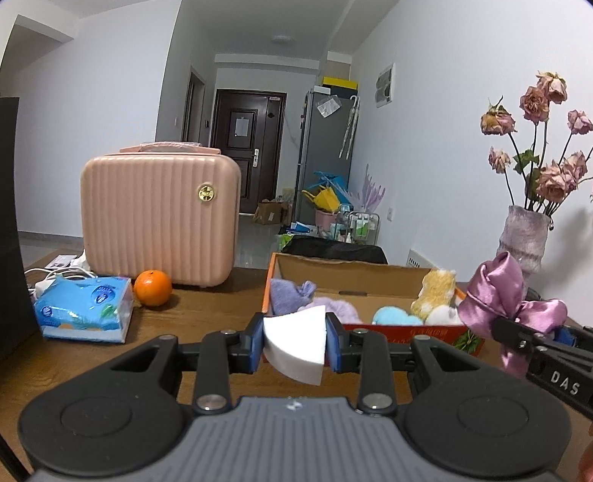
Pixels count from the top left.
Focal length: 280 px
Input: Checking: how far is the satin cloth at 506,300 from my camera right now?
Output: 16.5 centimetres
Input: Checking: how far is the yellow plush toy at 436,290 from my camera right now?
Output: 42.5 centimetres
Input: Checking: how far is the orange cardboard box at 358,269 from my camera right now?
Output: 54.2 centimetres
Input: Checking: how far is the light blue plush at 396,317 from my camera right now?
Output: 39.3 centimetres
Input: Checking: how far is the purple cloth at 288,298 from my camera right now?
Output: 36.7 centimetres
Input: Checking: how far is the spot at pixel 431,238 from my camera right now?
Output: 137.8 centimetres
